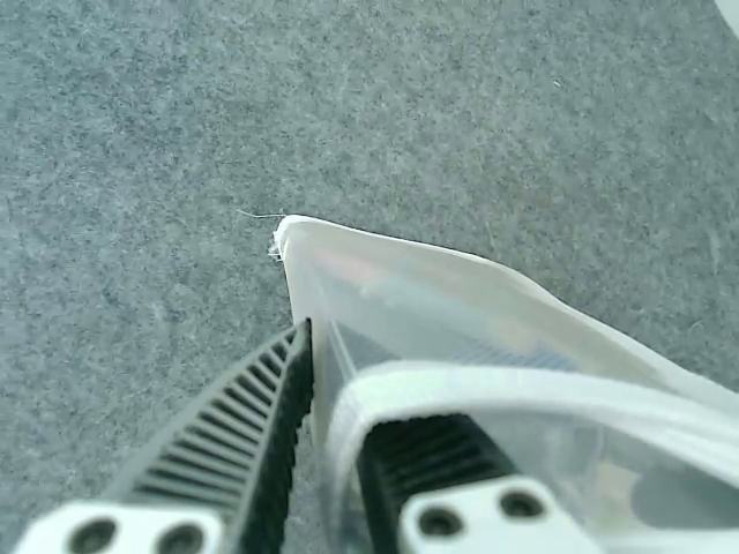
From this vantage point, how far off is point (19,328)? 23.6 cm
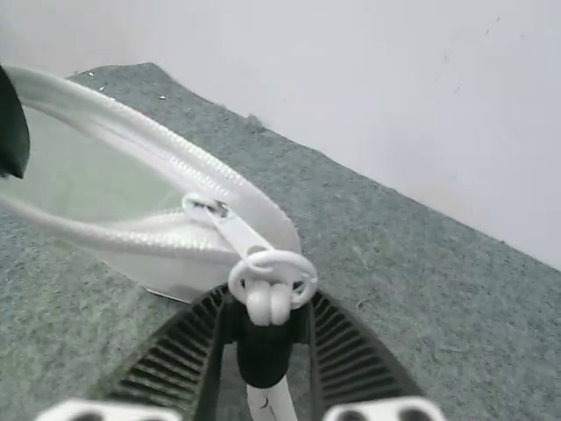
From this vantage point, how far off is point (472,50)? 35.0 cm
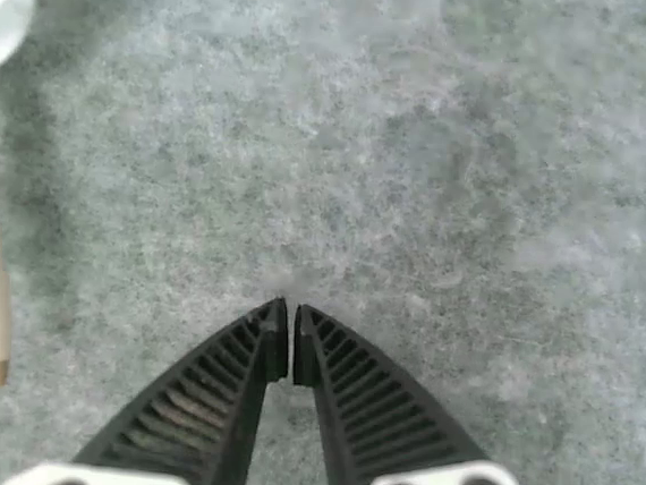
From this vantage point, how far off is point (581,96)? 15.2 cm
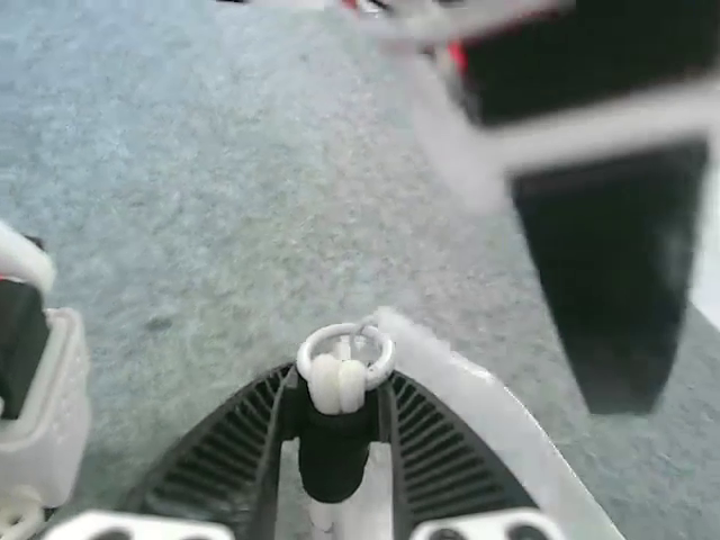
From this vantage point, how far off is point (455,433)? 9.9 cm
